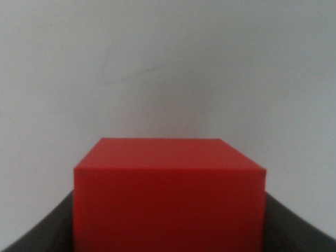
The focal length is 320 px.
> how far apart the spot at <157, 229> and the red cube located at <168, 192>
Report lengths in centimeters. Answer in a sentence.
A straight line from the spot at <157, 229> to the red cube located at <168, 192> would be 1.1 cm long.
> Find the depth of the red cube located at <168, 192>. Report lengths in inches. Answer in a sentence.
The camera sees the red cube located at <168, 192> at a depth of 3.4 in.
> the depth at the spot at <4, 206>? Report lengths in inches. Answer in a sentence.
The camera sees the spot at <4, 206> at a depth of 6.1 in.
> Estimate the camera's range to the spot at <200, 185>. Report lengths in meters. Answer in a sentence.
In camera coordinates, the spot at <200, 185> has a depth of 0.088 m.
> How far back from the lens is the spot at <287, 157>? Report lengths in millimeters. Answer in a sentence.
The camera is separated from the spot at <287, 157> by 170 mm.
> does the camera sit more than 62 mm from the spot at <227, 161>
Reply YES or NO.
YES
